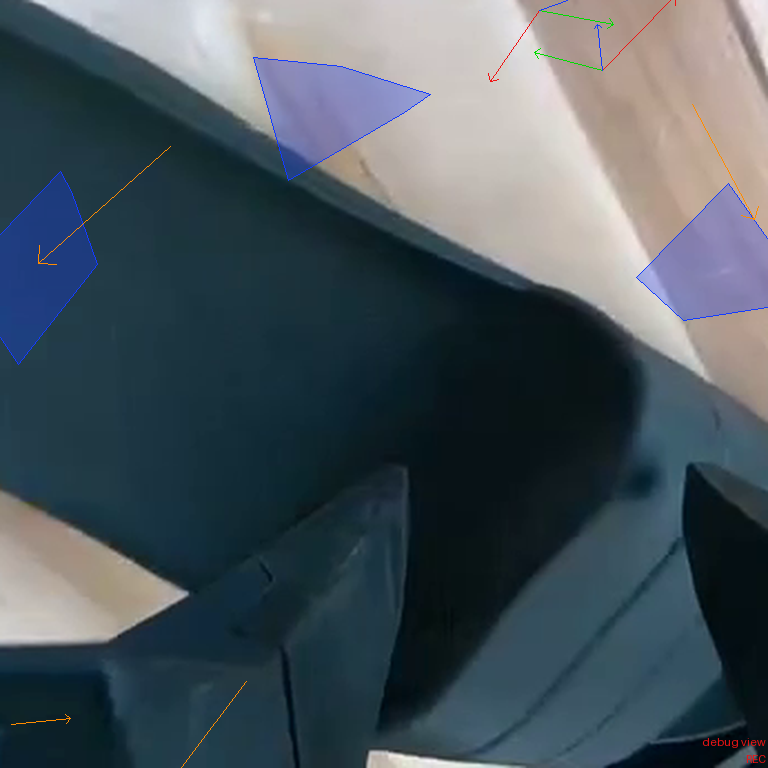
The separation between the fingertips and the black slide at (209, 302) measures ninety-two millimetres.
